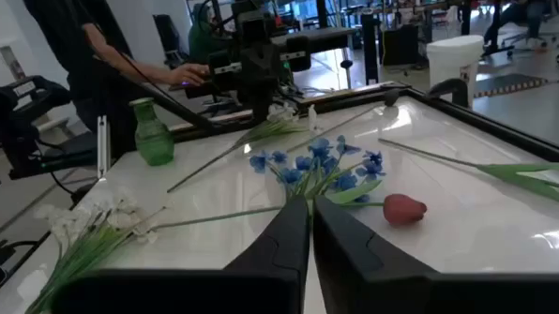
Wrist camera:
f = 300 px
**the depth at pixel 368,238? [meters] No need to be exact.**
about 0.07 m

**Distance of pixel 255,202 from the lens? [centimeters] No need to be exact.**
about 44 cm

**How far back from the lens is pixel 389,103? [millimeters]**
about 713 mm

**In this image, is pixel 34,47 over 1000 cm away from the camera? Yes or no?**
no

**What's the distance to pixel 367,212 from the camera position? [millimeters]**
about 376 mm

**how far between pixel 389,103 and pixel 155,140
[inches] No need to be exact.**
about 21 in

